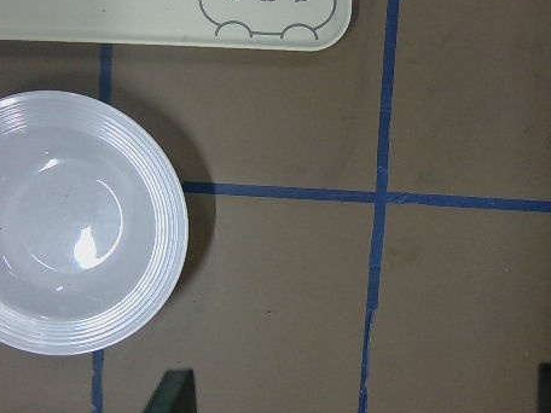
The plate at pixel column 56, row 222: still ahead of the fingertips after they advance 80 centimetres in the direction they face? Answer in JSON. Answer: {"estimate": false}
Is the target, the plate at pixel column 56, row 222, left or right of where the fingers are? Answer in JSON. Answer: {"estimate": "left"}
